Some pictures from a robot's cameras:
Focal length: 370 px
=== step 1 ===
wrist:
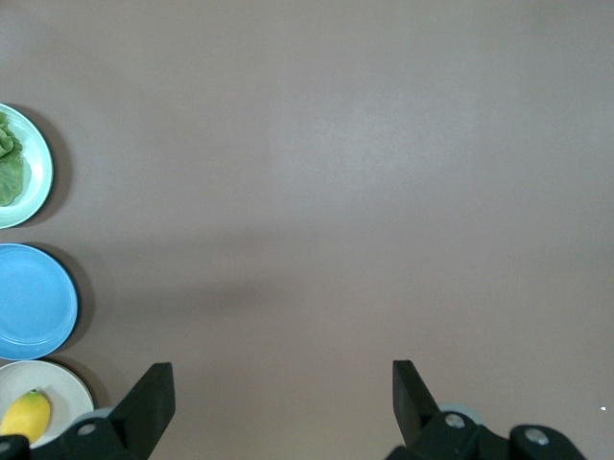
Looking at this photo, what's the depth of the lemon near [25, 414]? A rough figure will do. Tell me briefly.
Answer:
Roughly 23 inches from the viewpoint.
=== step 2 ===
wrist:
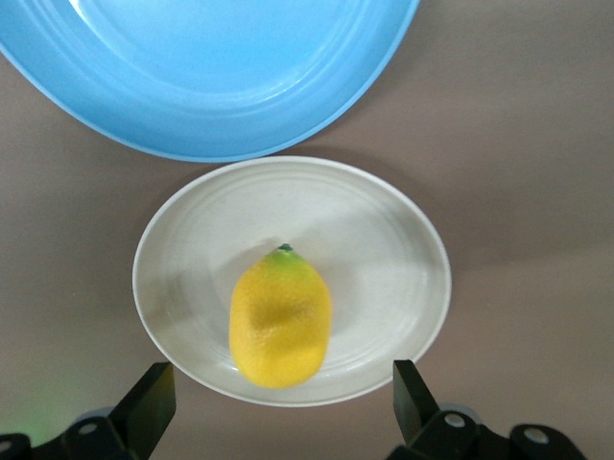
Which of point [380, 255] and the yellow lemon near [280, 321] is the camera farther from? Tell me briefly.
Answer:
It's point [380, 255].
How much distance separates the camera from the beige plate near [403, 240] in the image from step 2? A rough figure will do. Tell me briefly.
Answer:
9 inches from the camera.
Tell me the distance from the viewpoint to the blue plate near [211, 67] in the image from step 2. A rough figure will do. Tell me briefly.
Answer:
That's 7 inches.
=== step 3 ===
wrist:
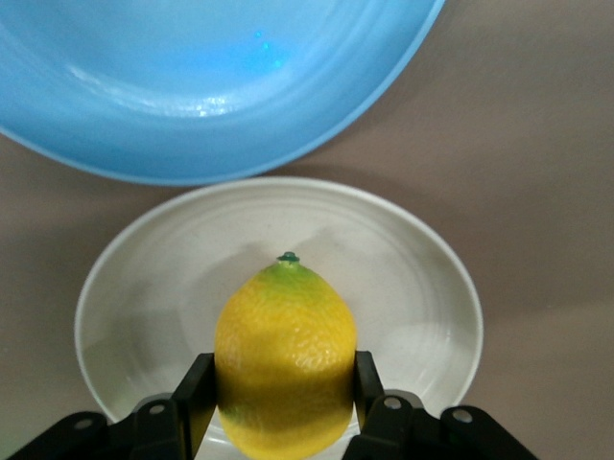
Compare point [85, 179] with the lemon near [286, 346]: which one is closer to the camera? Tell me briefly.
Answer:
That's the lemon near [286, 346].
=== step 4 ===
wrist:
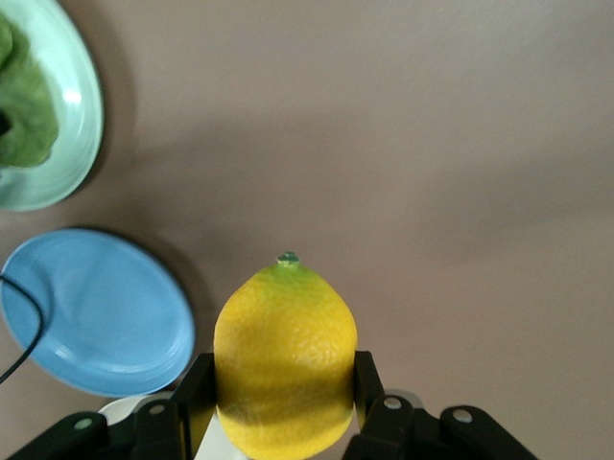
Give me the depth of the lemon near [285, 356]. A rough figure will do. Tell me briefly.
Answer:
Approximately 5 inches.
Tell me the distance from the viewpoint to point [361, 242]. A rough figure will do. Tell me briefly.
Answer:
Approximately 13 inches.
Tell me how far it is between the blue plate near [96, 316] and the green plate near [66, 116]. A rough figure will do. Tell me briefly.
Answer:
About 8 inches apart.
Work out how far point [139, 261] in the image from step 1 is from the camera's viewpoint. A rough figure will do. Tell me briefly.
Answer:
Depth: 25 inches.
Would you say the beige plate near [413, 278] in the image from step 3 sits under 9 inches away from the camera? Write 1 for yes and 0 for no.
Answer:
1
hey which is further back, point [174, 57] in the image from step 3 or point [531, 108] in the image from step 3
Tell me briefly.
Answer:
That would be point [531, 108] in the image from step 3.
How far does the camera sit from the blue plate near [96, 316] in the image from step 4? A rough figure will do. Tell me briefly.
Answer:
Somewhere near 15 inches.
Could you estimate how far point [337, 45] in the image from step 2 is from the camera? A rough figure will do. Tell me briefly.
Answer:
Point [337, 45] in the image from step 2 sits about 7 inches away.
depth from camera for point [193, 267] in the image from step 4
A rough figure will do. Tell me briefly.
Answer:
Around 14 inches.
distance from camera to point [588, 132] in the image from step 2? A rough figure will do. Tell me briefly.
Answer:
Somewhere near 8 inches.
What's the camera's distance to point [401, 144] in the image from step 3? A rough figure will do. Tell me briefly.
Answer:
6 inches.
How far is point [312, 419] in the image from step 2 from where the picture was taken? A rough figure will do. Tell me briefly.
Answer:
13 inches, roughly.
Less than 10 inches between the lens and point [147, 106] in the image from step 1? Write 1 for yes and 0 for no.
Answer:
0
